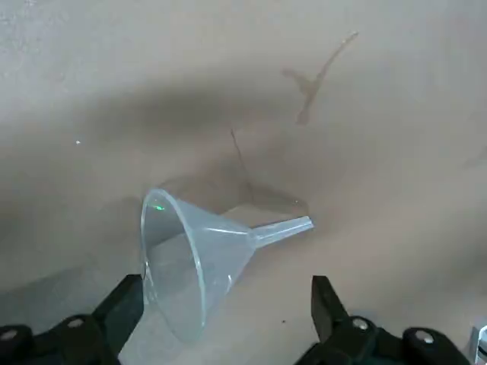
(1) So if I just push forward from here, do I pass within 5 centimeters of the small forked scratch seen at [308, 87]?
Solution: Nope.
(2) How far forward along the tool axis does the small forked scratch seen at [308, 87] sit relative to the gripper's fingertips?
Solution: About 6.4 centimeters.
